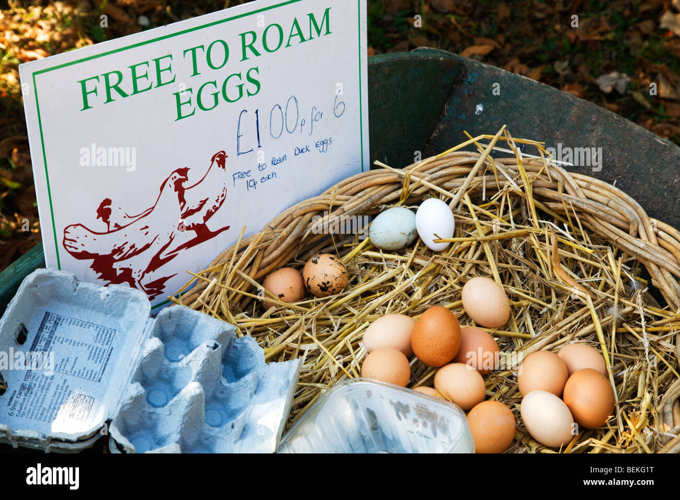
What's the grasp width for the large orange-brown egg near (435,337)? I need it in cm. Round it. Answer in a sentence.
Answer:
It's about 5 centimeters across.
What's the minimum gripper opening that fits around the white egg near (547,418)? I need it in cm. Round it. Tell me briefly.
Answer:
4 centimeters or so.
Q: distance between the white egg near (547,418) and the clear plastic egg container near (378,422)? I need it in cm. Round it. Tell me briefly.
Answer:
Around 15 centimeters.
